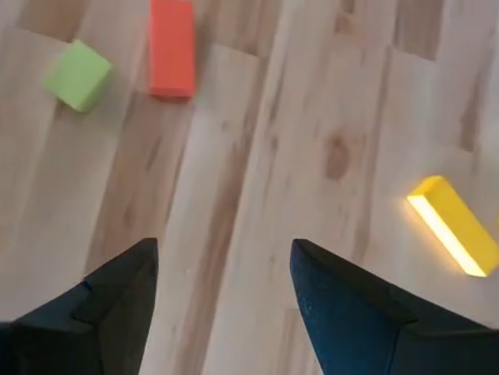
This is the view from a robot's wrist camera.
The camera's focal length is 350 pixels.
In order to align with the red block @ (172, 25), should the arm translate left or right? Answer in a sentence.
Aligning the TCP with the red block @ (172, 25) requires a shift to the left.
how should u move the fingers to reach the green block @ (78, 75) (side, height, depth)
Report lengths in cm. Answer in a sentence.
Along the gripper's own axes, the green block @ (78, 75) is offset from the fingertips by 8.4 centimetres left, 5.3 centimetres up and 12.8 centimetres forward.
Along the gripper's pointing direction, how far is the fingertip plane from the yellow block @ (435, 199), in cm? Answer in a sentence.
For the fingertips to be even with the yellow block @ (435, 199), the arm must advance 13.5 centimetres.
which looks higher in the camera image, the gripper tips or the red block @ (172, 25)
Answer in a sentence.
The red block @ (172, 25) is higher in the camera image.
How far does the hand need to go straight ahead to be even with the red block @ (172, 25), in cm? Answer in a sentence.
In the gripper's forward direction, the gap from the tips to the red block @ (172, 25) measures 15.6 centimetres.
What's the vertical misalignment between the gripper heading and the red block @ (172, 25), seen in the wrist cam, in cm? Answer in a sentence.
Viewed through the wrist-mounted camera, the red block @ (172, 25) is displaced vertically from the gripper's boresight by 8.4 centimetres up.
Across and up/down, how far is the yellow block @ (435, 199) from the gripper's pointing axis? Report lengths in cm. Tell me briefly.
Shift 15.9 centimetres right and 3.1 centimetres down.
